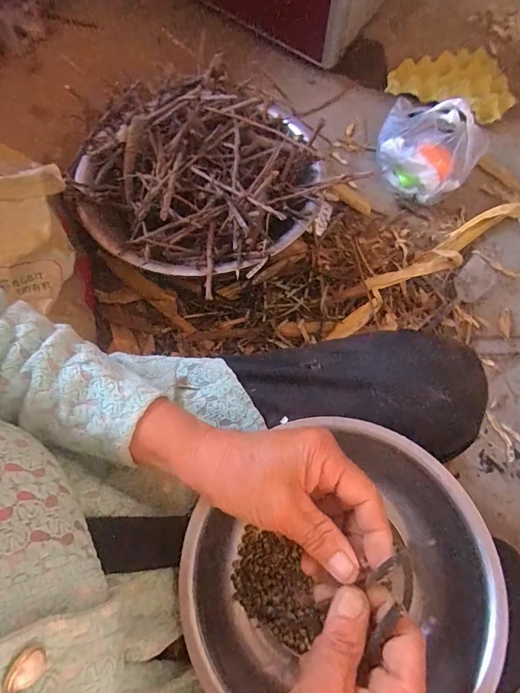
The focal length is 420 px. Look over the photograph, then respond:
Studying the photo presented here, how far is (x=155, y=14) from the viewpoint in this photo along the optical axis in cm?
90.1

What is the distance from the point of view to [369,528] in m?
0.237

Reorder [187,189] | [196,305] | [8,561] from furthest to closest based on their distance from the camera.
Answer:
1. [196,305]
2. [187,189]
3. [8,561]

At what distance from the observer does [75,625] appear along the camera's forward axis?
190mm

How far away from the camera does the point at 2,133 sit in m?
0.872

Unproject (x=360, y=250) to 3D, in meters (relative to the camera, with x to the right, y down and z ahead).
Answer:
(0.190, -0.182, 0.794)

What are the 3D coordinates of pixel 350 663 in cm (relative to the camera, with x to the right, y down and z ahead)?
(4.5, 15.8, 20.9)

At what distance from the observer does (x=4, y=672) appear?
165 mm

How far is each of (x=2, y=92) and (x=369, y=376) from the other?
0.979m

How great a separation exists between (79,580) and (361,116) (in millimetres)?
932

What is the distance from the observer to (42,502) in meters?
0.224

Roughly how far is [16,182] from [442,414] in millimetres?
496

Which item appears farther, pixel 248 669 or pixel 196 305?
pixel 196 305

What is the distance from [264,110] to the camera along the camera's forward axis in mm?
746

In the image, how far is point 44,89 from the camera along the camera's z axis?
2.732ft

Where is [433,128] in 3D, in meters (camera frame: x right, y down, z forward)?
(0.305, -0.384, 0.736)

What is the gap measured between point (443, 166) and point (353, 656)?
786mm

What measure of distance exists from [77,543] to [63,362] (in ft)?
0.385

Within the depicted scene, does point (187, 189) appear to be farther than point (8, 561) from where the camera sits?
Yes

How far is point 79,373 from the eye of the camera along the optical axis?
0.897 feet

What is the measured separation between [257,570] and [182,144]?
615 mm

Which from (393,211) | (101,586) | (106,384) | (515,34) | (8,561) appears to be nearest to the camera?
(8,561)

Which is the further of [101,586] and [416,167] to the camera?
[416,167]
